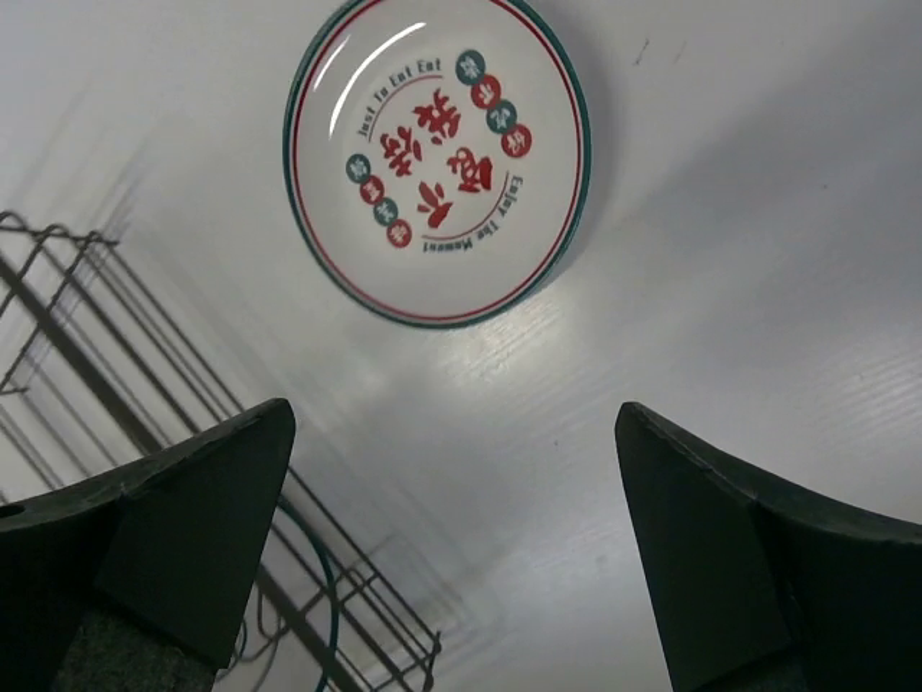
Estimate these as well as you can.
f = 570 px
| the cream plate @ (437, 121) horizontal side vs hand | Left. |
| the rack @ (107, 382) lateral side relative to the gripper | Left. |
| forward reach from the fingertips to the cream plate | 8.2 inches. |
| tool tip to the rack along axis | 6.7 inches. |
